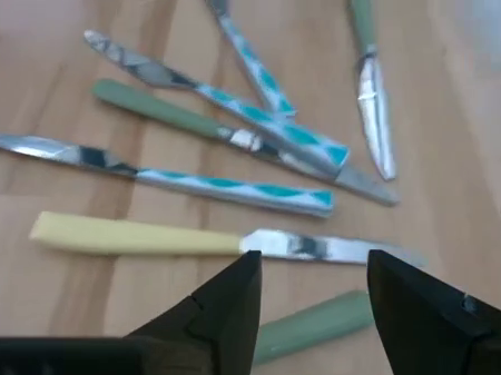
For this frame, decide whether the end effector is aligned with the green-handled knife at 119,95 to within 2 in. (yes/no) No
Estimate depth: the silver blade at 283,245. 7.9 in
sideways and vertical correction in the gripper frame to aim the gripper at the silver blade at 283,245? 0.3 in to the left, then 1.5 in down
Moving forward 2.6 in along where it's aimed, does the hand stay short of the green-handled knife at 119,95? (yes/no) Yes
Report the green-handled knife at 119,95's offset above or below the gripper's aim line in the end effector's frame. 1.5 in up
